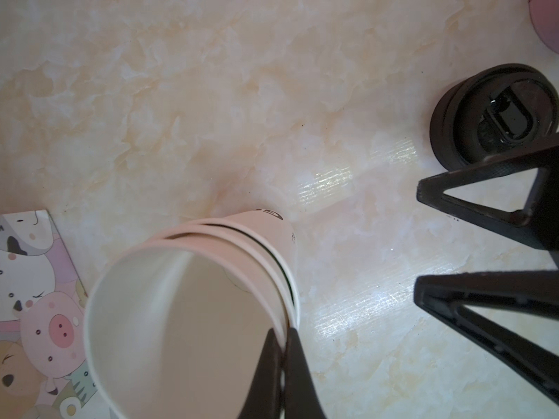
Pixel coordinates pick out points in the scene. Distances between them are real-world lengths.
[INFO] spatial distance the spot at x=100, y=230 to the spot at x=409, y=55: 35.0 cm
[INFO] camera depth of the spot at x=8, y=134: 23.2 cm
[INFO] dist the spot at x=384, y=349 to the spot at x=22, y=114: 43.3 cm
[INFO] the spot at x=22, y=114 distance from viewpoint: 23.0 cm
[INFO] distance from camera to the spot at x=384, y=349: 25.9 cm
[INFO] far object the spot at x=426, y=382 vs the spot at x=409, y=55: the spot at x=426, y=382
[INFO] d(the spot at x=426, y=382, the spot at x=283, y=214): 23.9 cm
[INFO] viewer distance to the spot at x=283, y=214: 24.1 cm
